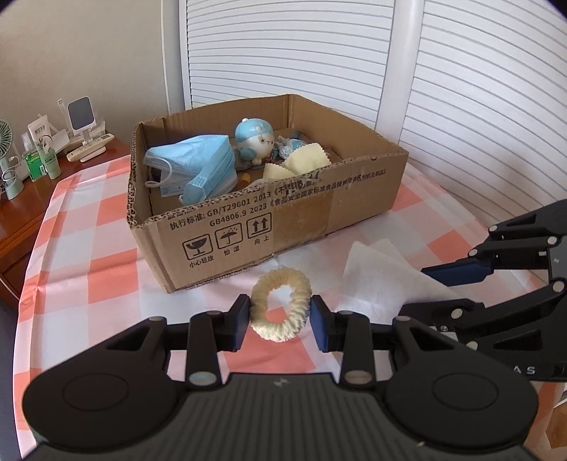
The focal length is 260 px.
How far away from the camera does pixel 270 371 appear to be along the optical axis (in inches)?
6.53

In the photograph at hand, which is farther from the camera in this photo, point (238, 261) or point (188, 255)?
point (238, 261)

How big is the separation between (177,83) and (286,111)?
68.3 centimetres

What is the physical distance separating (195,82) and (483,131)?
0.881 m

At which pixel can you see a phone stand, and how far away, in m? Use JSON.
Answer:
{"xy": [82, 117], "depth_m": 0.469}

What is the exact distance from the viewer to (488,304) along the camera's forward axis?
0.192 metres

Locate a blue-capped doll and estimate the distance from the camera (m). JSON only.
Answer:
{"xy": [253, 142], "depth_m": 0.279}

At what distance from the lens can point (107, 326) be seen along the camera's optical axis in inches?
6.94

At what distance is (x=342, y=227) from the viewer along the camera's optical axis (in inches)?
10.11

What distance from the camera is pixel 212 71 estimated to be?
0.707m

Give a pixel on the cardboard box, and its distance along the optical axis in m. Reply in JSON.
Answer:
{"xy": [319, 209], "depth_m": 0.220}

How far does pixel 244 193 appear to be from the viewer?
172mm

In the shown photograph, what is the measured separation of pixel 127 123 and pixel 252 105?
0.687 m

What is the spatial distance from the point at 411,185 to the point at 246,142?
0.228 m

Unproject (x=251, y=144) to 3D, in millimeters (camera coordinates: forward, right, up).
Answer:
(280, -32, 105)

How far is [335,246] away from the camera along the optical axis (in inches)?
9.80

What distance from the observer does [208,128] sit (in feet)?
1.205

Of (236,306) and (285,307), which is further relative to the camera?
(285,307)

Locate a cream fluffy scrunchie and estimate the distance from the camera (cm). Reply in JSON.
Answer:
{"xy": [297, 287], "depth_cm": 15.7}

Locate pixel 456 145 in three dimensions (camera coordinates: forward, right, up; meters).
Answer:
(0.355, 0.302, 0.157)
